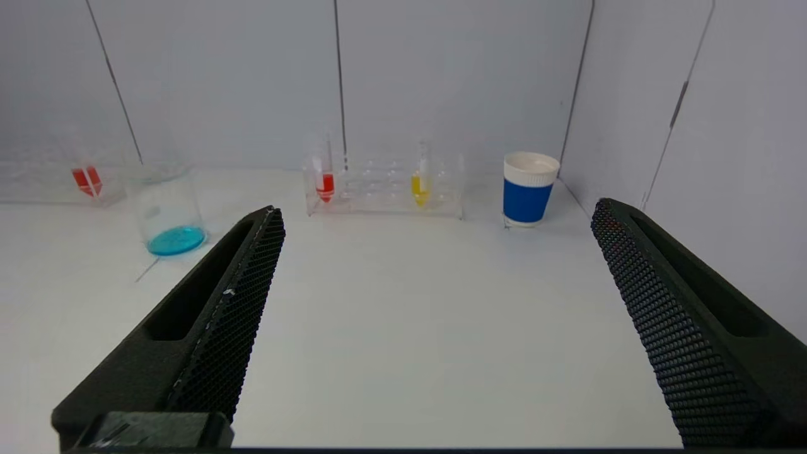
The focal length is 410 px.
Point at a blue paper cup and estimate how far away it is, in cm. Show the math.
Pixel: (531, 168)
Endpoints: (530, 226), (532, 153)
Apparent size = √((532 − 530)² + (226 − 153)²) = 73 px
Physical size ≈ 10.9 cm
Depth = focal length × physical size ÷ apparent size = 410 × 10.9 ÷ 73 = 61.2 cm
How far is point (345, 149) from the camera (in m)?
0.759
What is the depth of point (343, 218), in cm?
61.3
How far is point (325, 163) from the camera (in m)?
0.598
